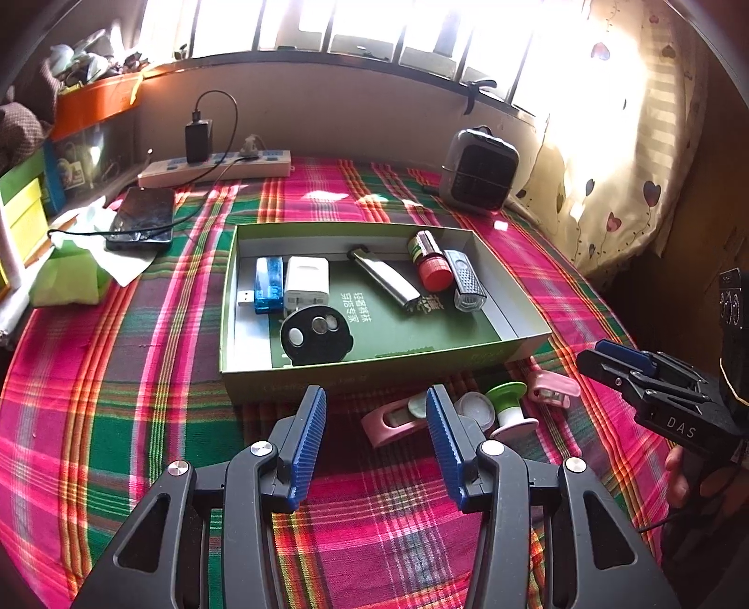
Input: Splitting the picture with one vertical line so the red cap located at 435,273 and the power strip land on different sides, which side gets the red cap located at 435,273: left or right?
(1) left
(2) right
Output: 2
Input: Scanning the photo from the right edge inward, does the phone show up earlier than the power strip?
(1) yes
(2) no
Output: 2
Input: Suppose a camera move to centre the phone is too large. Which side of centre will the phone end up on, left or right?
(1) right
(2) left
Output: 1
